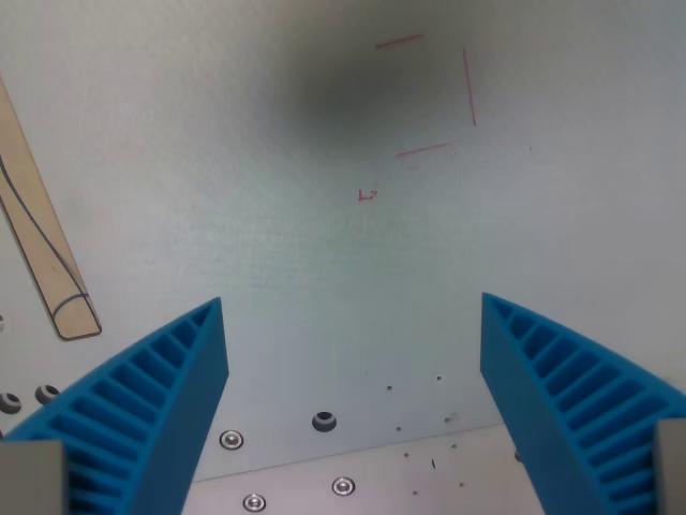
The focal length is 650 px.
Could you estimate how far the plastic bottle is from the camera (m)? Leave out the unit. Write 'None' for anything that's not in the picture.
None

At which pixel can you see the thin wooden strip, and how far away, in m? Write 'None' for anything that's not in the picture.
(38, 231), 0.464m

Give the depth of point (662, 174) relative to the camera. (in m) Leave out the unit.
0.454

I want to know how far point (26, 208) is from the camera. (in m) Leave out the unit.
0.455

